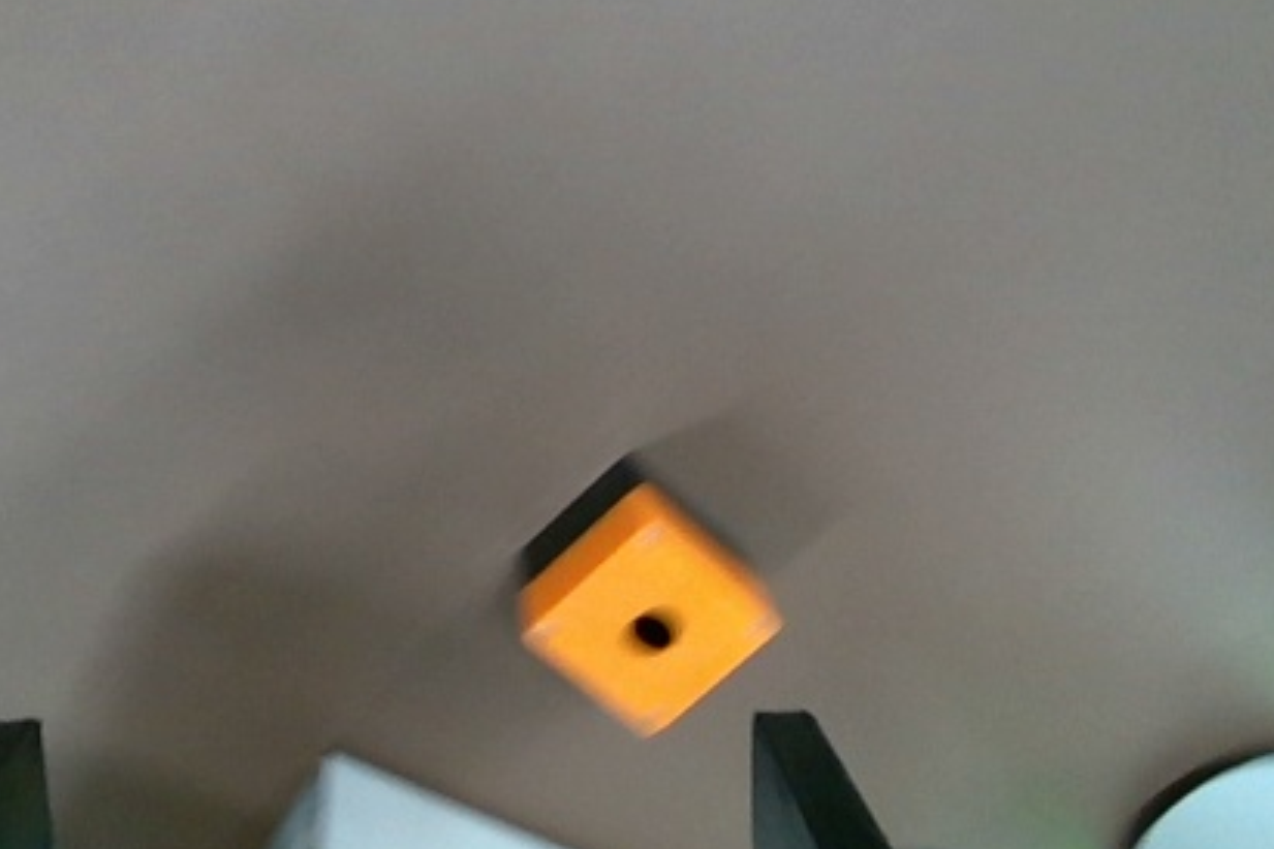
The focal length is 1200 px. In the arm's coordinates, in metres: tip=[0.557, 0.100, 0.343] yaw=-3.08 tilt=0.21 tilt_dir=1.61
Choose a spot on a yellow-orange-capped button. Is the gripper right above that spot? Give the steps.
Yellow-orange-capped button: pixel (640, 605)
Spot straight below the gripper: (445, 173)
Offset right in the picture ≈ 0.078 m
Offset up in the picture ≈ -0.168 m
Picture right, in the arm's axes = (cos(yaw), sin(yaw)) = (cos(-3.08), sin(-3.08)) = (-0.998, -0.062)
Picture up, in the arm's axes = (-sin(yaw), cos(yaw)) = (0.062, -0.998)
Move = offset right × picture right + offset up × picture up = 0.078 × (-0.998, -0.062) + (-0.168) × (0.062, -0.998) = (-0.088, 0.163) m
New position = tip + move = (0.557, 0.100) + (-0.088, 0.163) = (0.469, 0.263) m
Distance to move = √((-0.088)² + 0.163²) = 0.185 m
Lined up (within 0.02 m)? 0.185 ≥ 0.02, so no
